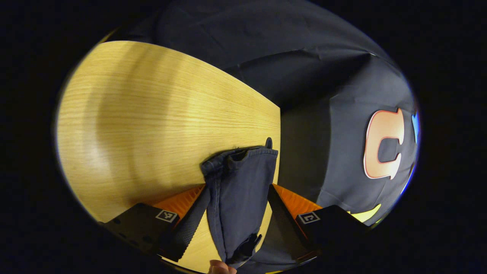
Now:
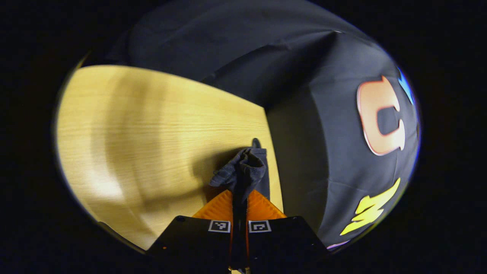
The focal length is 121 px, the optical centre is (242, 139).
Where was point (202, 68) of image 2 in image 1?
[229, 58]
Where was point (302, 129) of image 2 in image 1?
[311, 138]
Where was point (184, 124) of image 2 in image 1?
[214, 120]
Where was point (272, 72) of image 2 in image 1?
[297, 77]
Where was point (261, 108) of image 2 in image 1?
[278, 108]
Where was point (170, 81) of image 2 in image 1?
[206, 73]
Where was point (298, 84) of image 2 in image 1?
[319, 95]
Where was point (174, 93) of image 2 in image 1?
[209, 88]
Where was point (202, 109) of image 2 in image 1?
[231, 107]
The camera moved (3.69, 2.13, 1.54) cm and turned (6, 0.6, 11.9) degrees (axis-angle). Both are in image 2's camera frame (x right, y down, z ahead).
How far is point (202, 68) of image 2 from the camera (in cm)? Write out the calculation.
Match in image 1: (229, 58)
Lens distortion: too large to triangulate
Depth ≈ 40.7 cm
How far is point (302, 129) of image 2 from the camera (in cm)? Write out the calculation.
Match in image 1: (311, 138)
Lens distortion: too large to triangulate
Depth ≈ 34.7 cm
